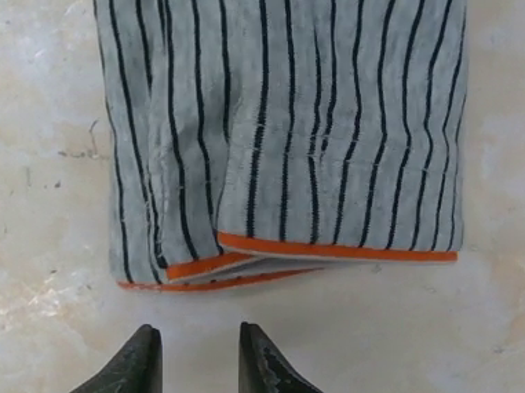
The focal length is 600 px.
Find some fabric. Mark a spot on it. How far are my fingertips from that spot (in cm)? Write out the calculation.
Where the fingertips would meet: pixel (200, 337), depth ~ 14.9 cm
Fabric: pixel (283, 24), depth ~ 11.7 cm
Forward = object depth - fingertip depth = 11.7 - 14.9 = -3.2 cm
Right of the fingertips ~ 1.7 cm
Down from the fingertips ~ -6.6 cm
Distance = sqrt(forward**2 + right**2 + down**2) = sqrt((-3.2)**2 + 1.7**2 + (-6.6)**2) = 7.5 cm
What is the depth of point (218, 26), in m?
0.12
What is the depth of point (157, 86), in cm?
13.3
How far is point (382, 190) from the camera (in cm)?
12.8
